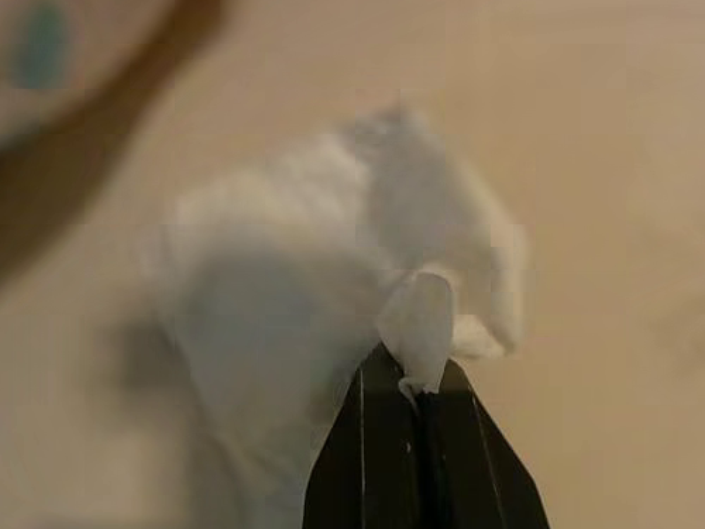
Q: Between the spot at pixel (356, 294) and the spot at pixel (399, 346), which is at greater depth?
(A) the spot at pixel (356, 294) (B) the spot at pixel (399, 346)
A: A
Q: What distance is the spot at pixel (260, 198) from the camera at?
(A) 13.5 centimeters (B) 5.7 centimeters (C) 8.8 centimeters
A: A
Q: how far is it the spot at pixel (260, 198) to the spot at pixel (399, 346)
(A) 2.8 centimeters (B) 6.1 centimeters (C) 4.1 centimeters (D) 8.9 centimeters
A: B
Q: Which is closer to the camera if you compare the spot at pixel (326, 353) and the spot at pixel (667, 275)?
(A) the spot at pixel (667, 275) (B) the spot at pixel (326, 353)
A: B
Q: Depth reading at the spot at pixel (365, 380)?
(A) 8.4 centimeters (B) 5.9 centimeters
A: A
Q: I need to know: is the spot at pixel (291, 265) over 19 centimeters from the camera?
(A) No (B) Yes
A: A
